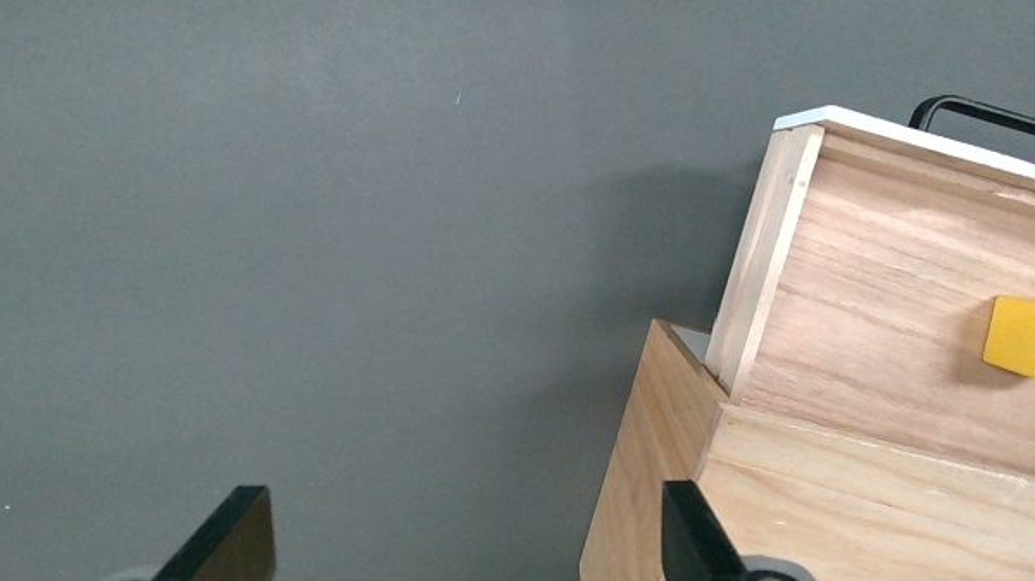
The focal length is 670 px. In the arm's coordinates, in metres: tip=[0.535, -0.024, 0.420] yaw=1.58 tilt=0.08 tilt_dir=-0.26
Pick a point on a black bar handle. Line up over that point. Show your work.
Black bar handle: at (968, 107)
Where the gripper would land: (512, 262)
Gap right in the image ≈ 0.302 m
Gap up in the image ≈ 0.119 m
Image right, in the arm's axes = (cos(yaw), sin(yaw)) = (cos(1.58), sin(1.58)) = (-0.009, 1.000)
Image up, in the arm's axes = (-sin(yaw), cos(yaw)) = (-1.000, -0.009)
Move = gap right × image right + gap up × image up = 0.302 × (-0.009, 1.000) + 0.119 × (-1.000, -0.009) = (-0.122, 0.301) m
Goal = tip + move = (0.535, -0.024) + (-0.122, 0.301) = (0.413, 0.277) m
Length of the move = √((-0.122)² + 0.301²) = 0.325 m
Lined up before the move (within 0.02 m)? 0.325 ≥ 0.02, so no
